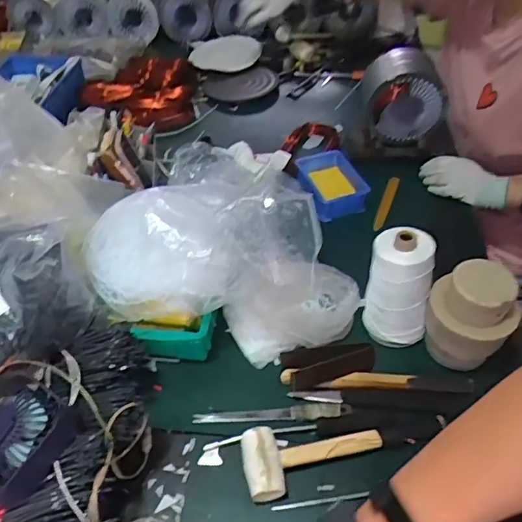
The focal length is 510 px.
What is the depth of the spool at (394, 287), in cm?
72.9
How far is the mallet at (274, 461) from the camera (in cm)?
64.1
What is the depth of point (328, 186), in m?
0.981
